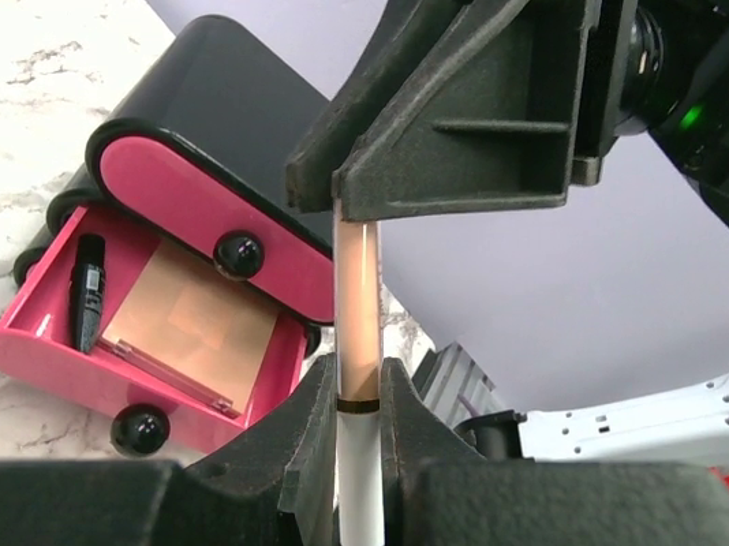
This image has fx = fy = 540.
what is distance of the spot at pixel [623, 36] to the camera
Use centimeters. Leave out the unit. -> 16.7
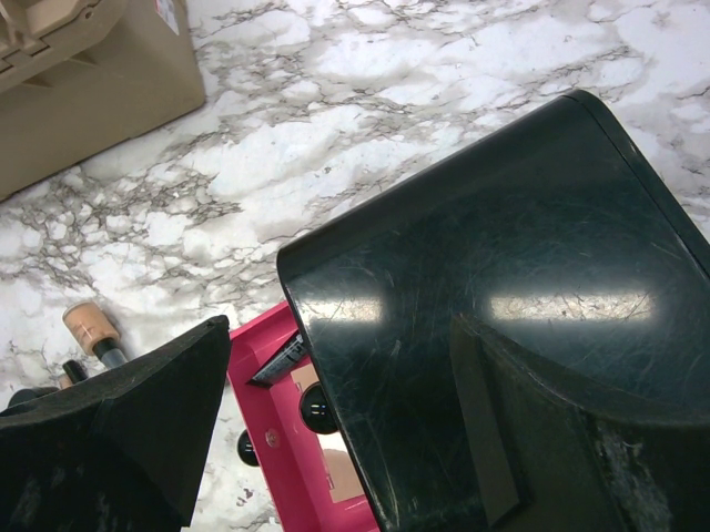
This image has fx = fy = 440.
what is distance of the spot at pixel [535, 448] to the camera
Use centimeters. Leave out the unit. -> 8.1
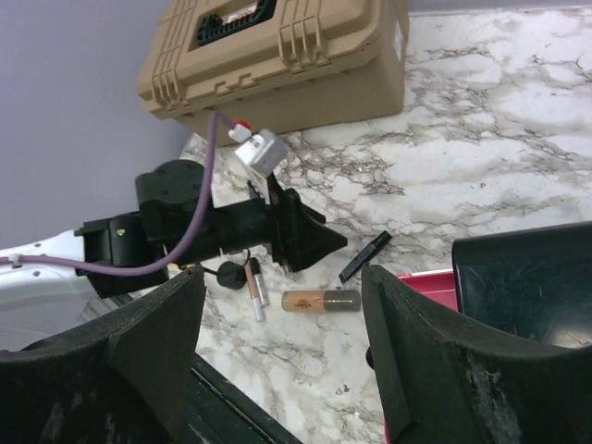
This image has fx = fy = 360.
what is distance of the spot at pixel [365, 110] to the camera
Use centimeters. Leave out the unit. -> 58.7
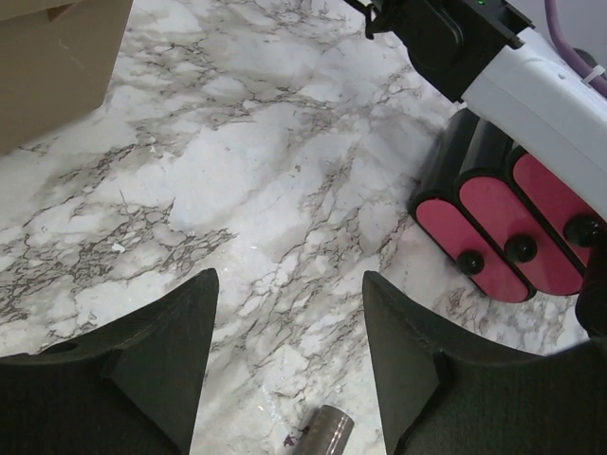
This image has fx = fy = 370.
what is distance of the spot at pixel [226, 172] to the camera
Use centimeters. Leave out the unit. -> 33.1
